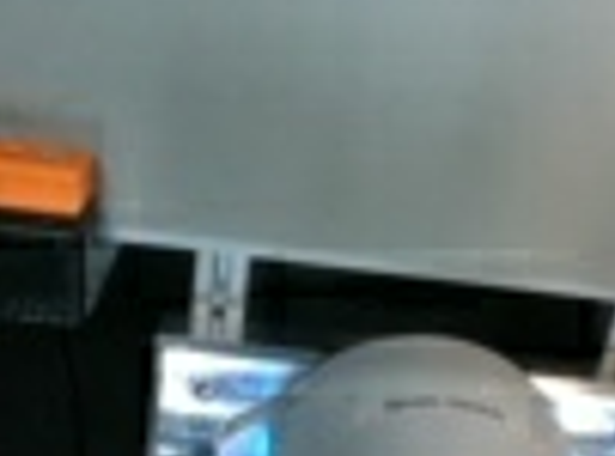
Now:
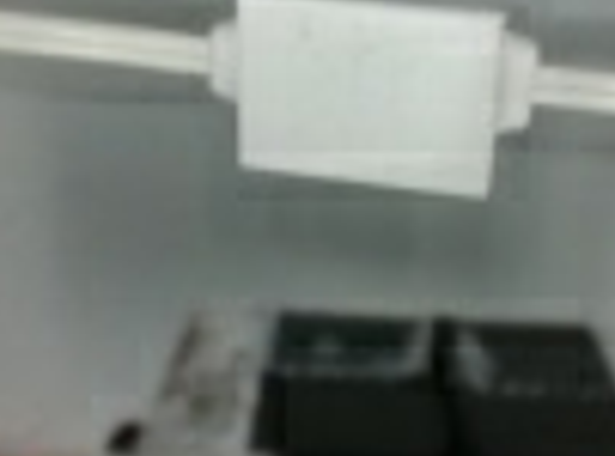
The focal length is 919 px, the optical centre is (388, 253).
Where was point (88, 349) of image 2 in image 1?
[108, 30]
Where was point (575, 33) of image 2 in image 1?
out of view
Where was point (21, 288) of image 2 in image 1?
out of view
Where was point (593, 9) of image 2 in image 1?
out of view
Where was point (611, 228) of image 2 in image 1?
out of view
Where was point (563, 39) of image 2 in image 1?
out of view
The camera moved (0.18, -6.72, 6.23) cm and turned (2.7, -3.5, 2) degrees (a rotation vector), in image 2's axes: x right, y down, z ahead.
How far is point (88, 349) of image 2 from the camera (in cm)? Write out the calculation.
In image 1: (108, 30)
Lens distortion: small
Corrected for the turn = (108, 30) rotated by (-2.7, 3.5, -2) degrees = (164, 87)
Shift in y = 87 - 349 = -262 px
Pixels from centre = 87 - 253 = -166 px
Depth = (focal length · move down - pixels from centre · move ahead) / shift = (919 · (-6.72) - (-166) · 6.23) / (-262) = (-6175.68 - (-1034.18)) / (-262) = -5141.5 / (-262) = 19.6 cm
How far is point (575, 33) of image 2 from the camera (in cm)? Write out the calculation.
In image 1: out of view, so can't triangulate
Depth ≈ 17.2 cm
